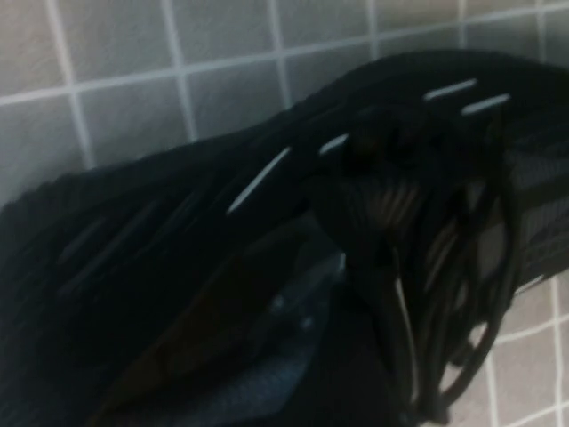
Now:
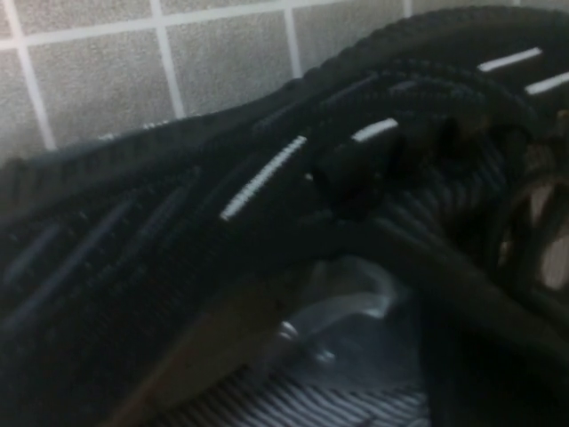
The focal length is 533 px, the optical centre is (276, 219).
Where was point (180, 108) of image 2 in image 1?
[196, 136]
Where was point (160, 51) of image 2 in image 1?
[180, 92]
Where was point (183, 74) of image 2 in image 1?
[198, 110]
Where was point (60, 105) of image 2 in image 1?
[101, 137]
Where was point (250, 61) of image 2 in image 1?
[251, 99]
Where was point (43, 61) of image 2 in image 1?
[89, 104]
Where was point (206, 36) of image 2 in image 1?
[216, 80]
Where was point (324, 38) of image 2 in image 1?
[309, 79]
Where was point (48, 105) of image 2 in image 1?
[93, 137]
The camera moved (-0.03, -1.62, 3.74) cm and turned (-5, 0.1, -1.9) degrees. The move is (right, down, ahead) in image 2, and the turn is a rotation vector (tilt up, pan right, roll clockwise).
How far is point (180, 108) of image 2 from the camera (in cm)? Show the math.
Match in image 1: (196, 136)
Lens distortion: small
Without the rotation = (196, 136) rotated by (5, -0.1, 1.9) degrees = (197, 85)
Parallax in y = 85 − 108 = -23 px
Pixels from centre = 85 − 219 = -134 px
Depth = (focal length × move down − pixels from centre × move ahead) ÷ parallax = (533 × (-1.62) − (-134) × 3.74) ÷ (-23) = (-863.46 − (-501.16)) ÷ (-23) = -362.3 ÷ (-23) = 15.8 cm
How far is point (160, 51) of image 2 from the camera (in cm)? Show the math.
Match in image 1: (180, 92)
Lens distortion: small
Without the rotation = (180, 92) rotated by (5, -0.1, 1.9) degrees = (182, 38)
Parallax in x = 182 − 160 = 22 px
Pixels from centre = 182 − 276 = -94 px
Depth = (focal length × move right − pixels from centre × move ahead) ÷ parallax = (533 × (-0.03) − (-94) × 3.74) ÷ 22 = (-15.99 − (-351.56)) ÷ 22 = 335.57 ÷ 22 = 15.3 cm
